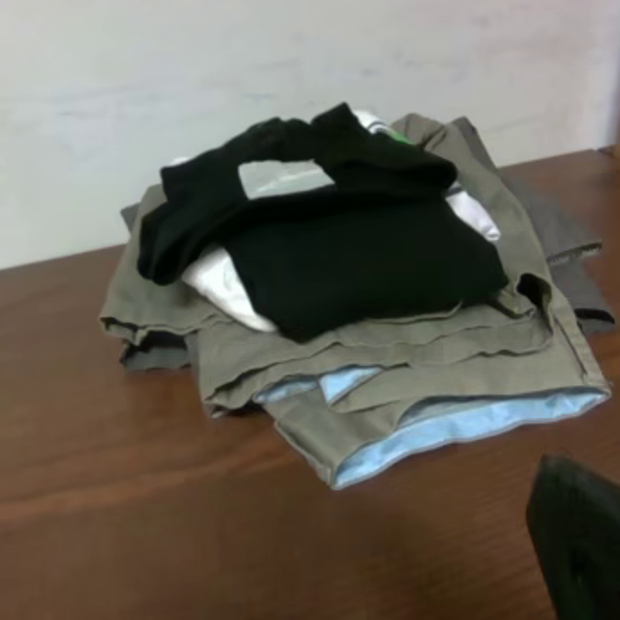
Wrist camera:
Question: What's the straight-line gap from fingertip to the garment seen at (327, 280)?
Options: 249 millimeters | 175 millimeters
Answer: 249 millimeters

